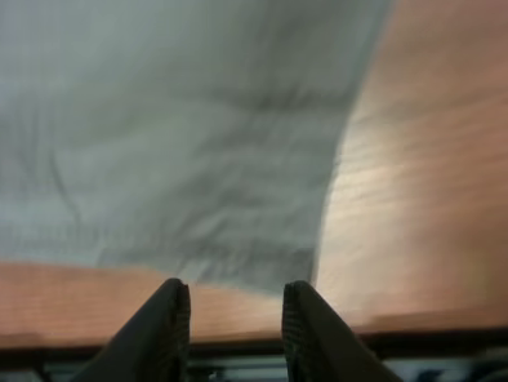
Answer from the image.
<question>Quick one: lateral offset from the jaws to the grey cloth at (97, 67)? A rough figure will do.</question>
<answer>Approximately 8 cm left.</answer>
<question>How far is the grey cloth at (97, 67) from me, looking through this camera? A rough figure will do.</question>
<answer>Roughly 25 cm from the viewpoint.</answer>
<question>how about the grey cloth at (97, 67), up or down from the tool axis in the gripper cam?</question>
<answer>Up, in the image.</answer>
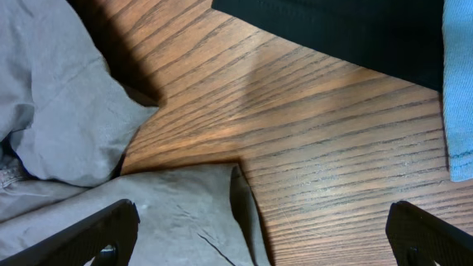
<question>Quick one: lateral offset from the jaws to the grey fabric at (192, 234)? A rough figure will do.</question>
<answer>Approximately 6 cm left.</answer>
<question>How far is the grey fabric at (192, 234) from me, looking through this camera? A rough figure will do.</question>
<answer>Roughly 21 cm from the viewpoint.</answer>
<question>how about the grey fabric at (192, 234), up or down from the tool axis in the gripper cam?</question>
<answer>Down, in the image.</answer>
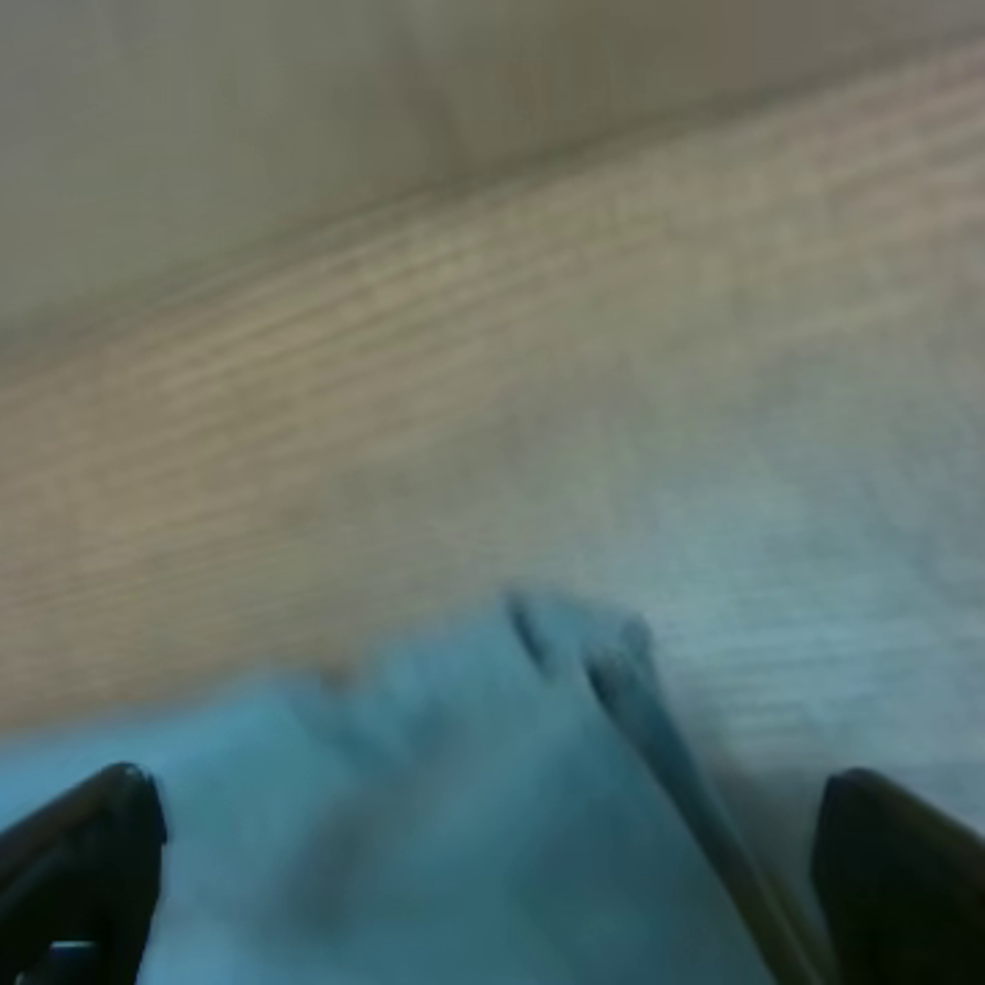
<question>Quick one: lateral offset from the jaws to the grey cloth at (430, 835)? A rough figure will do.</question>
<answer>Approximately 1 cm left.</answer>
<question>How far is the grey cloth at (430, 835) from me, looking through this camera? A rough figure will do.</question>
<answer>Roughly 18 cm from the viewpoint.</answer>
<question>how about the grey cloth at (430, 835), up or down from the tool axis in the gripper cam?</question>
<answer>Down, in the image.</answer>
